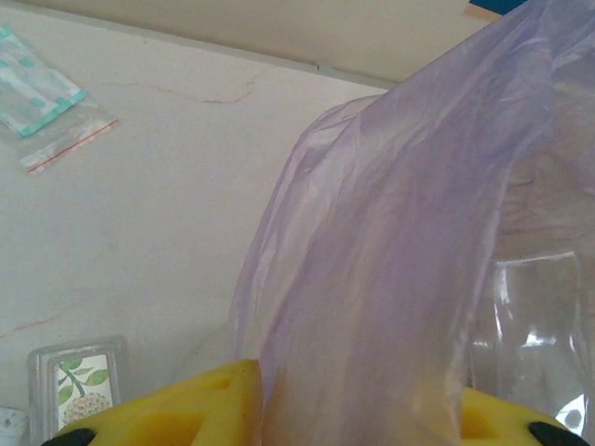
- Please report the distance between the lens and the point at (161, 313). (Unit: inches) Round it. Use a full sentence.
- The camera is separated from the point at (161, 313) by 14 in.
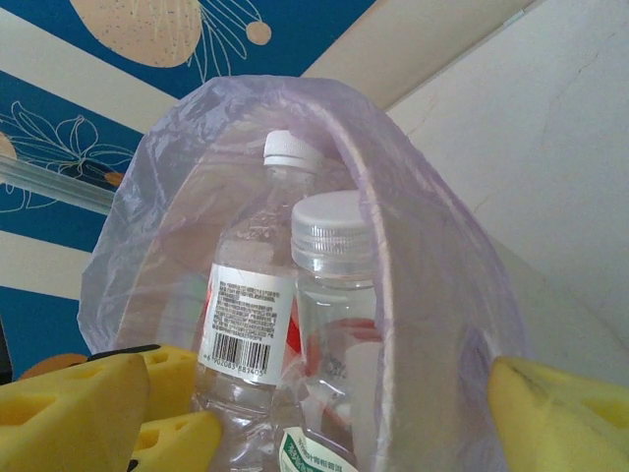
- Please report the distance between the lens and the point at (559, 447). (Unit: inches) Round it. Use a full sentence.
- The camera is separated from the point at (559, 447) by 3 in.
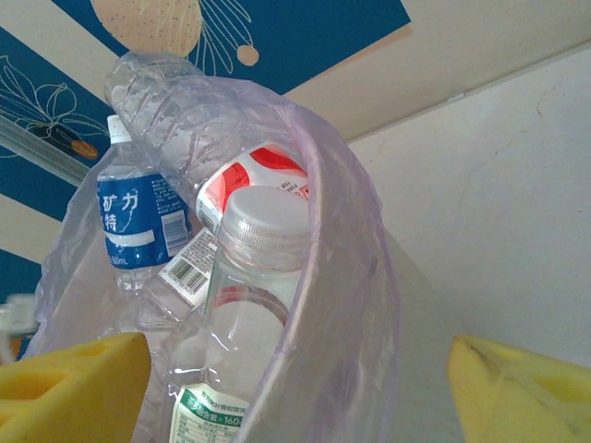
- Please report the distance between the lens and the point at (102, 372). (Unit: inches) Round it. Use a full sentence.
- The camera is separated from the point at (102, 372) by 3 in.
